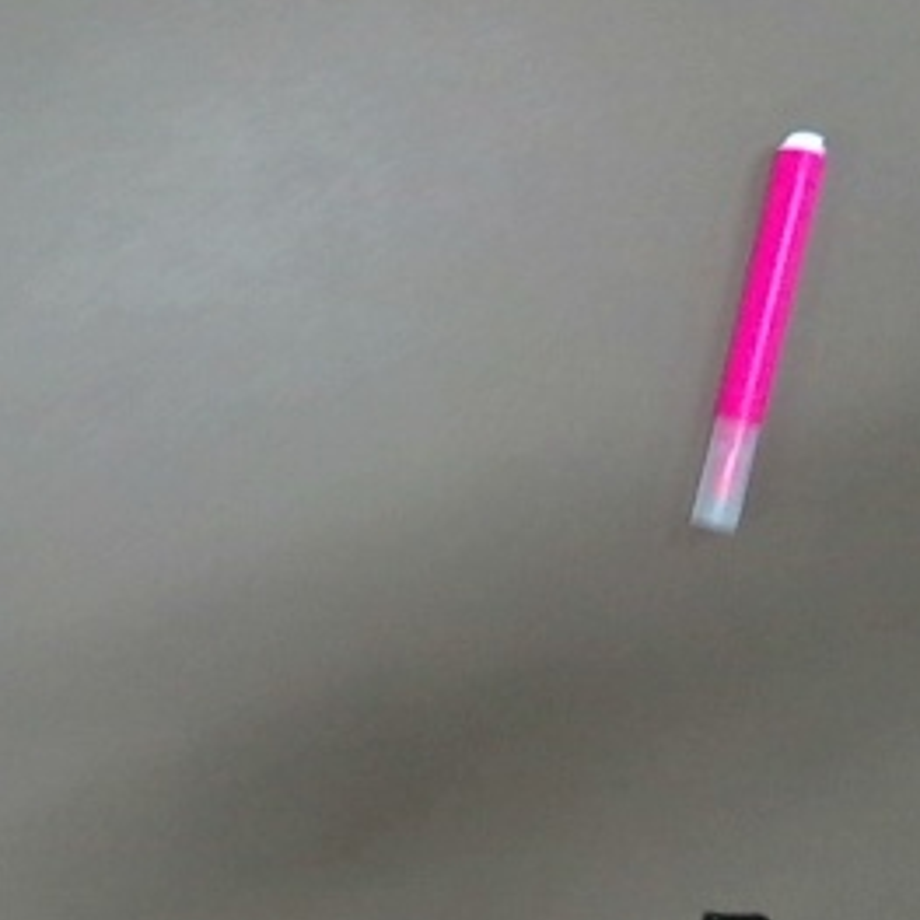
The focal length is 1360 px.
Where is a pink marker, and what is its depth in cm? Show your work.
Location: (792, 190)
Endpoints: (711, 530), (808, 133)
Apparent size = sqrt((808 - 711)^2 + (530 - 133)^2) = 409 px
Real size ≈ 13.4 cm
Distance from the camera = focal length * real size / apparent size = 1360 * 13.4 / 409 = 44.6 cm
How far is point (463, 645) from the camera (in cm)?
44.7
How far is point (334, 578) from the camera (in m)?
0.442
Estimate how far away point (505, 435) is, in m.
0.444
